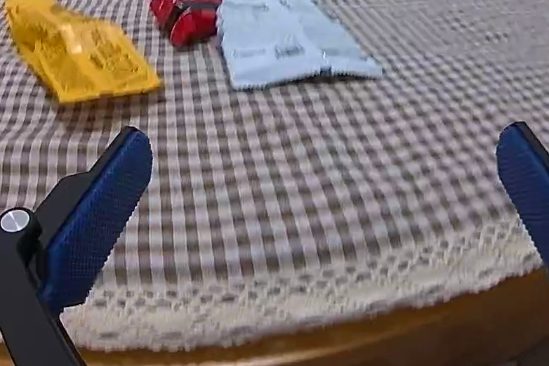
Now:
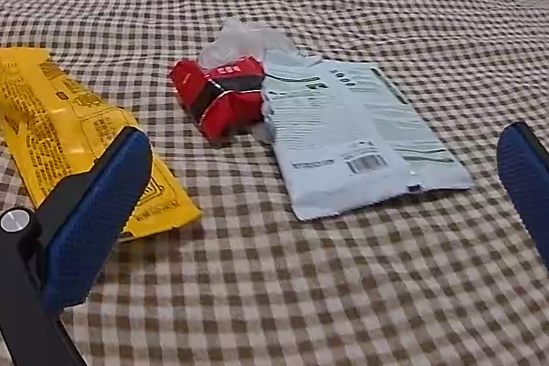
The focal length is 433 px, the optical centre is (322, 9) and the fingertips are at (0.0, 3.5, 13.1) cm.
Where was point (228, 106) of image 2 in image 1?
[191, 21]
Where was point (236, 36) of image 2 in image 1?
out of view
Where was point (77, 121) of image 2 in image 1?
[80, 33]
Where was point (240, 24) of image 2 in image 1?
out of view
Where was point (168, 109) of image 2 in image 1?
[148, 31]
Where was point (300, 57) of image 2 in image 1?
out of view
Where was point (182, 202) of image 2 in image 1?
[150, 77]
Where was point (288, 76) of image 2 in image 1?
[241, 4]
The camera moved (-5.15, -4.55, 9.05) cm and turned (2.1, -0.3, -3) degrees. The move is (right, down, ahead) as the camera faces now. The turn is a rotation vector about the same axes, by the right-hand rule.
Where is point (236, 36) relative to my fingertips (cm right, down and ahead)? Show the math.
Match in image 1: out of view, so can't triangulate
Estimated depth ≈ 35.1 cm
Right of the camera = (x - centre x) * depth / focal length = (236 - 322) * 35.1 / 433 = -7.0 cm
Down from the camera = (y - centre y) * depth / focal length = (36 - 9) * 35.1 / 433 = 2.2 cm
Offset = (right, down, depth) - fingertips = (-7.0, 2.2, 35.1) - (0.0, 3.5, 13.1) = (-7.0, -1.3, 22.0) cm
If I closed now, would that point be between the fingertips? no
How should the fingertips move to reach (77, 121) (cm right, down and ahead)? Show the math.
Match in image 1: (80, 33)
Lens distortion: too large to triangulate
Estimated depth ≈ 22.3 cm
Right of the camera ≈ -14.7 cm
Down from the camera ≈ 6.7 cm
Offset = (right, down, depth) - fingertips = (-14.7, 6.7, 22.3) - (0.0, 3.5, 13.1) = (-14.7, 3.2, 9.2) cm
If I closed now, would that point be between the fingertips? no
